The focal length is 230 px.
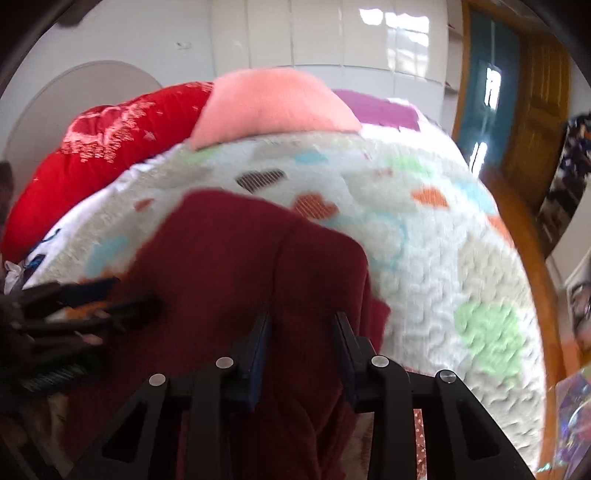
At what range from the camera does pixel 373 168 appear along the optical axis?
13.69 inches

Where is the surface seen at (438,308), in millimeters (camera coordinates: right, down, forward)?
(125, 41, 170)

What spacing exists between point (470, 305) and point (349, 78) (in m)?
1.992

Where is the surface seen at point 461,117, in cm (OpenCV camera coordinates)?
(188.0, -164.6, 168.4)

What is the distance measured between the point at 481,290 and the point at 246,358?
9.08 inches

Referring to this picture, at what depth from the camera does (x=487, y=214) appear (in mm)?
268

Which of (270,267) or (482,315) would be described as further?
(482,315)

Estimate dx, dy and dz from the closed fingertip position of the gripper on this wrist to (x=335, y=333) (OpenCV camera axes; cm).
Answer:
(1.7, -0.3, -2.7)

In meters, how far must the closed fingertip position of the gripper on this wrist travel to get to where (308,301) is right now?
0.018

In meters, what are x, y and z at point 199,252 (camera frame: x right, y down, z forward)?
(-0.067, -0.006, 0.148)

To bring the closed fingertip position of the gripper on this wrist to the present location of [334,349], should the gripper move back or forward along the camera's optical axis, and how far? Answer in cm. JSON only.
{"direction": "back", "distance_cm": 2.9}

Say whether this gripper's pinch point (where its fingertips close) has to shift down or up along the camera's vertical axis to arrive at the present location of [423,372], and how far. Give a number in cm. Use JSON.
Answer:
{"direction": "down", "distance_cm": 4.4}

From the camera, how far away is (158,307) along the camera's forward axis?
123mm

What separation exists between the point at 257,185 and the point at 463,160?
585 millimetres

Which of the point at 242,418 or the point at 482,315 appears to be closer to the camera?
the point at 242,418

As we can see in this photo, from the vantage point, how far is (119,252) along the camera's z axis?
0.241m

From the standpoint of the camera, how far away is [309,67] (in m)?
1.403

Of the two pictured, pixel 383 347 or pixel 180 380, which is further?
pixel 383 347

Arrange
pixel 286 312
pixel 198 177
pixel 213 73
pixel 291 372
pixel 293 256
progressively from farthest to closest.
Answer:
1. pixel 213 73
2. pixel 198 177
3. pixel 293 256
4. pixel 286 312
5. pixel 291 372

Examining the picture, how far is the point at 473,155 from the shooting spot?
80.72 inches

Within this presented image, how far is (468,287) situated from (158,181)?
532mm

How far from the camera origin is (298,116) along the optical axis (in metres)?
0.450

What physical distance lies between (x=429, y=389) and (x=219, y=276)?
125 mm

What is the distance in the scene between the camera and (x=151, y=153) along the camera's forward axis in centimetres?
50.3

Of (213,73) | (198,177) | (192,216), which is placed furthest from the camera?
(213,73)

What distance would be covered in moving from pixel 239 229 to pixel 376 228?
159mm

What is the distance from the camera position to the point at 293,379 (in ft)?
0.308
